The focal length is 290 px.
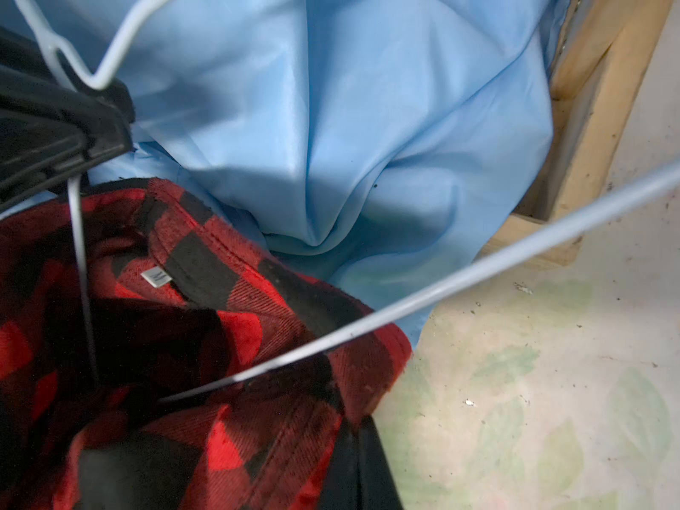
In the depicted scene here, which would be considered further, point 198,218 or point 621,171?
point 621,171

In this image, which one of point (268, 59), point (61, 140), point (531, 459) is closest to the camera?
point (61, 140)

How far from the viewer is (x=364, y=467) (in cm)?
7.0

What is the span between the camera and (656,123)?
0.529 feet

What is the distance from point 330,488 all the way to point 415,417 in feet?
0.512

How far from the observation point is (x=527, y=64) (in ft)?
0.510

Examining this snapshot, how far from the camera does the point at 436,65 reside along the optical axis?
0.498 feet

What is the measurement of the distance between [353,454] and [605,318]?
0.180 m

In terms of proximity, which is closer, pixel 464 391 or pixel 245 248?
pixel 245 248

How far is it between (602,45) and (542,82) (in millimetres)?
27

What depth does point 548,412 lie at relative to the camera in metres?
0.171

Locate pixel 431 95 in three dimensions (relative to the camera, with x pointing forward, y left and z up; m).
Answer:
(0.153, -0.049, 0.079)

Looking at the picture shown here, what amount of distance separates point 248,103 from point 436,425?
22.1cm

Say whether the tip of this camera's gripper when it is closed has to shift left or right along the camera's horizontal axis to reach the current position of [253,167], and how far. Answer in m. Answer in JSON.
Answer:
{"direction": "left", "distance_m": 0.055}

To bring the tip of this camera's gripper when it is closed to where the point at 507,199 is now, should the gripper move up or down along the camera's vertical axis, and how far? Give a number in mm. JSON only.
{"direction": "up", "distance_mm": 77}

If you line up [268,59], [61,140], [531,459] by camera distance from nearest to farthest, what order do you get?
[61,140] → [268,59] → [531,459]

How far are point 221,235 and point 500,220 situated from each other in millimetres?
124

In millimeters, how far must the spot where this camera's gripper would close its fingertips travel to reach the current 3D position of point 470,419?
133

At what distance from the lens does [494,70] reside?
0.157 m

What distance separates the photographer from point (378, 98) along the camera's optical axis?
15.7 cm

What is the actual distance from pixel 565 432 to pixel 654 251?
113 mm

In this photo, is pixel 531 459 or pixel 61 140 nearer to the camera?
pixel 61 140

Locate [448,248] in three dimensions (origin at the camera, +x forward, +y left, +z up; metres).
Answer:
(0.145, -0.056, 0.003)

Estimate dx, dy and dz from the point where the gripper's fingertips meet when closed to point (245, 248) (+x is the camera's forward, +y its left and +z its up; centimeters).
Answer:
(1.3, 3.9, 5.5)

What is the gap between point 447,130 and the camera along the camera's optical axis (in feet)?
0.528

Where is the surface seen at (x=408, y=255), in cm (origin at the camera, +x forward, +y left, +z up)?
(15.8, -3.9, -0.1)

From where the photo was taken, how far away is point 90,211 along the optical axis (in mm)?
130
